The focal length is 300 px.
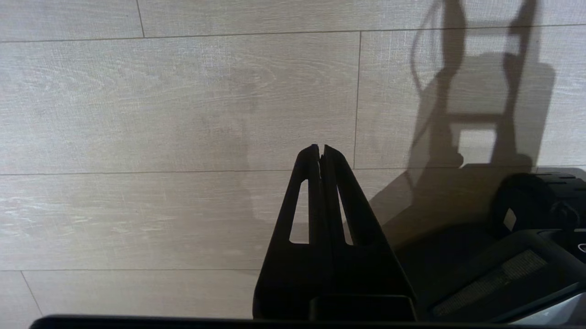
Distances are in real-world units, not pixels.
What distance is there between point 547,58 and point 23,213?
2.795 ft

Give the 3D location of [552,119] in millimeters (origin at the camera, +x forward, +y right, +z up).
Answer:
(426, 372, 68)

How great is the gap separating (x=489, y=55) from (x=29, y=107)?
66.0 centimetres

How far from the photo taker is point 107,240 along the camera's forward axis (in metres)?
0.532

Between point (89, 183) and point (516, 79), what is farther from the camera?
point (89, 183)

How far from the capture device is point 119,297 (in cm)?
58.5

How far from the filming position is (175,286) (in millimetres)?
567

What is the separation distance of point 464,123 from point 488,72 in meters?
0.072

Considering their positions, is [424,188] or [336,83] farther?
[424,188]

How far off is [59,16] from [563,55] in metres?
0.668

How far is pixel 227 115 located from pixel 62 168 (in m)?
0.293

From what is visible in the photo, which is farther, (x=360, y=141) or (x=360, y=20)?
(x=360, y=141)

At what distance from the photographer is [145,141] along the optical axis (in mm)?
455

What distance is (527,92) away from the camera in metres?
0.411

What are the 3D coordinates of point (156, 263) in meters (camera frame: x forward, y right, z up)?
(0.548, -0.255, -0.180)

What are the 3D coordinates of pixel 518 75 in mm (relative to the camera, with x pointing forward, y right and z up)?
(403, 305, 125)

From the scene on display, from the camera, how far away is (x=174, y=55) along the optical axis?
0.405 metres

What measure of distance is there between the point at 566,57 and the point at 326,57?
0.316 meters

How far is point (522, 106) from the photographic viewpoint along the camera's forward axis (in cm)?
41.9

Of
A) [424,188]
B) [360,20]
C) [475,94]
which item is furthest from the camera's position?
[424,188]

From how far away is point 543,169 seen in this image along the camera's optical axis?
45.6 cm

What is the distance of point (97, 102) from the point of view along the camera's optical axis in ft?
1.422

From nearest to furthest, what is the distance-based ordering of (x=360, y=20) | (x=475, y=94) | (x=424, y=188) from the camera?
(x=360, y=20)
(x=475, y=94)
(x=424, y=188)
